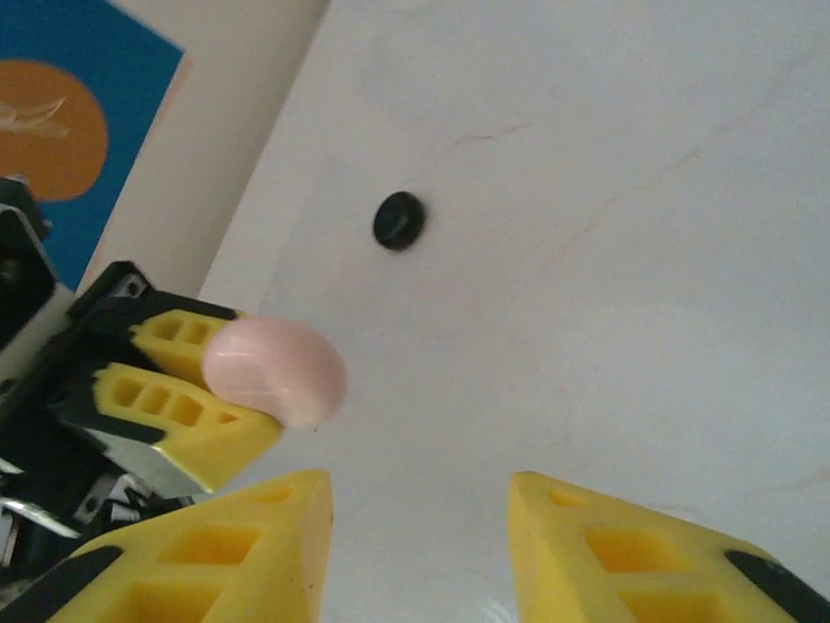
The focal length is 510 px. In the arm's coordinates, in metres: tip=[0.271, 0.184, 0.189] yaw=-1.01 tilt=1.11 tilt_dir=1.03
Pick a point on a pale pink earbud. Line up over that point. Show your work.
Pale pink earbud: at (275, 366)
Going straight down, the gripper lands at: (704, 534)
Gap right in the image ≈ -0.067 m
Gap up in the image ≈ 0.043 m
Image right, in the arm's axes = (cos(yaw), sin(yaw)) = (cos(-1.01), sin(-1.01)) = (0.532, -0.847)
Image up, in the arm's axes = (-sin(yaw), cos(yaw)) = (0.847, 0.532)
Move = gap right × image right + gap up × image up = -0.067 × (0.532, -0.847) + 0.043 × (0.847, 0.532) = (0.001, 0.080) m
New position = tip + move = (0.271, 0.184) + (0.001, 0.080) = (0.272, 0.264) m
Length of the move = √(0.001² + 0.080²) = 0.080 m
Lined up to begin with (within 0.02 m)? 0.080 ≥ 0.02, so no
